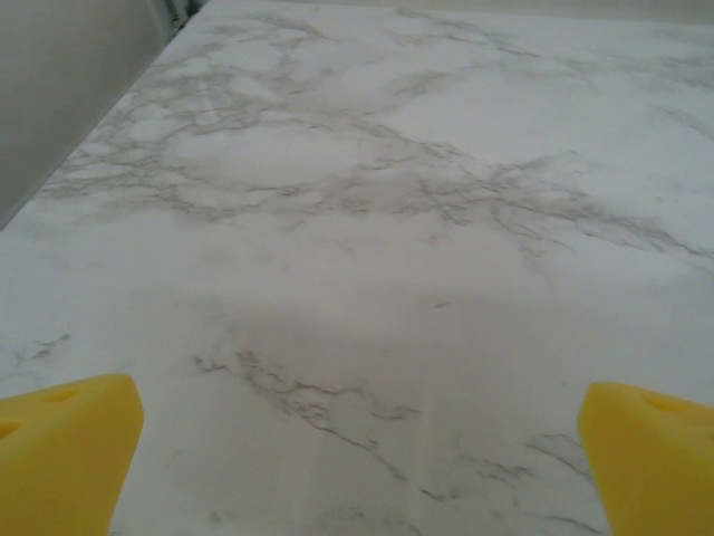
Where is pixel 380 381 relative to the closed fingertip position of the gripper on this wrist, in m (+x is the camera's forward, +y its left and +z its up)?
(0.083, -0.010, -0.017)

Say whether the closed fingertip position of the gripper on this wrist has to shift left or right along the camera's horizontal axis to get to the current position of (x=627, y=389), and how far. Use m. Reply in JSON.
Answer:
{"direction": "right", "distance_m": 0.053}

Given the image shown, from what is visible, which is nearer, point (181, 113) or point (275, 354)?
point (275, 354)

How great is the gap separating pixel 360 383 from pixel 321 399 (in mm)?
17

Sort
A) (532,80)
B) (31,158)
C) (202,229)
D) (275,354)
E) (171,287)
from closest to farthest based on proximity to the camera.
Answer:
(275,354) < (171,287) < (202,229) < (532,80) < (31,158)

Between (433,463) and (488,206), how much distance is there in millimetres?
133

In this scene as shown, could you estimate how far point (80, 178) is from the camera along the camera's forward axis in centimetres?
26.1

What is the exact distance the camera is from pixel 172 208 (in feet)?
0.793

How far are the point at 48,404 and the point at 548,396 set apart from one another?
163mm

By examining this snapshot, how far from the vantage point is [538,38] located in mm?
323

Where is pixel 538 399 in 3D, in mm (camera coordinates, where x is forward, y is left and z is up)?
(170, -72, -52)

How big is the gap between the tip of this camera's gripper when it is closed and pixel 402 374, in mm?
87

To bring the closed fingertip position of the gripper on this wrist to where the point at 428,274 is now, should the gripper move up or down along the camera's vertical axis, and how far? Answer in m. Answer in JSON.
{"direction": "up", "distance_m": 0.026}

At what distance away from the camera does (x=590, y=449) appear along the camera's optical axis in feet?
0.299

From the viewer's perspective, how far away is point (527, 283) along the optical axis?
201 mm

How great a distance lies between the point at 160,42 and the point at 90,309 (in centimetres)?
31.4

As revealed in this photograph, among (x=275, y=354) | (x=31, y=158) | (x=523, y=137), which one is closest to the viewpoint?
(x=275, y=354)

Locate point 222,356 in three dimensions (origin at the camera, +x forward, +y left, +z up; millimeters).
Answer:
(188, 57, -39)

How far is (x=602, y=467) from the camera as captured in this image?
3.42 inches

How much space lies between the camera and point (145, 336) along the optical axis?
19.6 cm

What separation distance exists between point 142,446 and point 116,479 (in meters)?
0.092

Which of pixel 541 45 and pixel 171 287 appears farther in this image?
pixel 541 45

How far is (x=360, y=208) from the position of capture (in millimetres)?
234

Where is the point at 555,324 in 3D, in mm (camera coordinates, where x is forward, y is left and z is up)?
(188, -87, -25)

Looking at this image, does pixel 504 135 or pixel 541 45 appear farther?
pixel 541 45

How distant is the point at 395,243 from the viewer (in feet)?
0.716

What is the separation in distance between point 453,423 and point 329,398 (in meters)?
0.049
